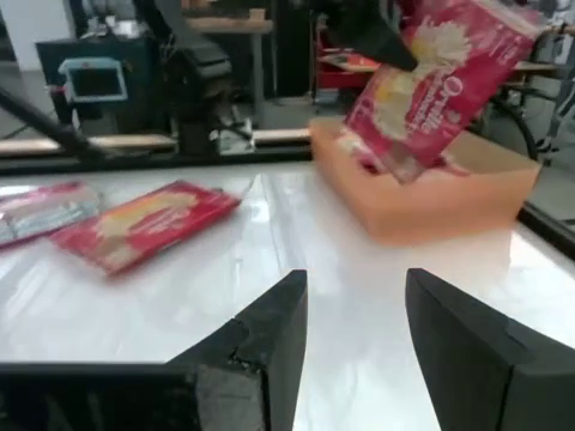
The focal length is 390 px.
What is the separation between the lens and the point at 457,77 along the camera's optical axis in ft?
1.04

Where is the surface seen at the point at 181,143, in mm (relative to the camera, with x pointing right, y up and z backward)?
(-149, 102, -560)

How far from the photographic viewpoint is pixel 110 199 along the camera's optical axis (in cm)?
47.6

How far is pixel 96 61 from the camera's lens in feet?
7.30

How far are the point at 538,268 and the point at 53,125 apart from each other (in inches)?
23.12

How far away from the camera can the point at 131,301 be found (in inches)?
12.31

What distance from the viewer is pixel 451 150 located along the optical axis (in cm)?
50.9

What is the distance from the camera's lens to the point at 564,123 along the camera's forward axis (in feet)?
9.20

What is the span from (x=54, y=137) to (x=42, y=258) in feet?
0.74

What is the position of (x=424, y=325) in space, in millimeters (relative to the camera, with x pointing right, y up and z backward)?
(32, -26, -88)

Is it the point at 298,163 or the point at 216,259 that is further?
the point at 298,163

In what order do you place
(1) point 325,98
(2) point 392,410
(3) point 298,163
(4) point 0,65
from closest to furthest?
(2) point 392,410 → (3) point 298,163 → (1) point 325,98 → (4) point 0,65

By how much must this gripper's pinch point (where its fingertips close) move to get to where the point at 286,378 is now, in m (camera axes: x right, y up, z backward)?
(-0.019, -0.012, 0.034)

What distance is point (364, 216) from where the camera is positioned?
1.282 ft

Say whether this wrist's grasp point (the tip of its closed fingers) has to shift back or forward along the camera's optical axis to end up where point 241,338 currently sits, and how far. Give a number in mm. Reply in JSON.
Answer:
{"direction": "back", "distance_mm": 42}

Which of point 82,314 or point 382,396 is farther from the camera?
point 82,314

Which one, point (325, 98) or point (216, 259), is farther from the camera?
point (325, 98)

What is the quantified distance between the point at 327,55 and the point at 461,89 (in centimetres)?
330.9

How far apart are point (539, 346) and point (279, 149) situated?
54.4 cm

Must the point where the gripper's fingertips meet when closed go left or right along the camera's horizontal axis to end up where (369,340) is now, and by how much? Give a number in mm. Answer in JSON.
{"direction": "right", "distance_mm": 39}

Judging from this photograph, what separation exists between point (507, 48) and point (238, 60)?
9.497ft

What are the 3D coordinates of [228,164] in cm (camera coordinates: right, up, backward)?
(-8.4, 7.4, -56.8)

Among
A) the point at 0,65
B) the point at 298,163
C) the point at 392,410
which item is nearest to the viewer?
the point at 392,410

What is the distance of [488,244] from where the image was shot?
0.37 m

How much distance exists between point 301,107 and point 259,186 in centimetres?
344.0

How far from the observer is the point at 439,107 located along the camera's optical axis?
1.089 feet

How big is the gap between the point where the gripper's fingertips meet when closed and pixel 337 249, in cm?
26.5
